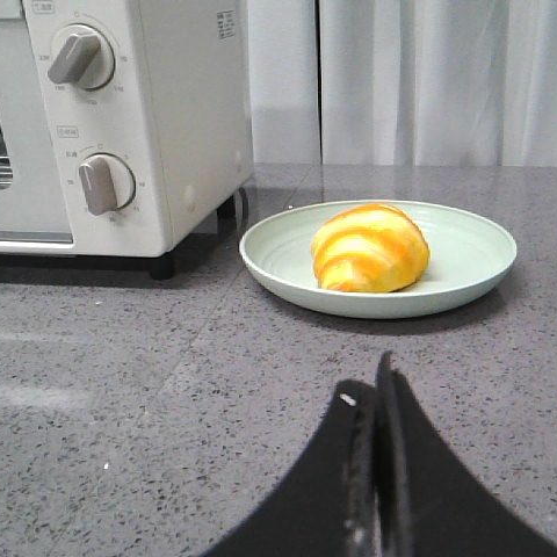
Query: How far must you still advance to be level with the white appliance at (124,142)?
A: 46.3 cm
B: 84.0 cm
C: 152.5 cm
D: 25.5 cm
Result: D
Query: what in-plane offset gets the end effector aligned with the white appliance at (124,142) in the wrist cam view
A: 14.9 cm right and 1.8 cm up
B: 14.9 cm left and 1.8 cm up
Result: B
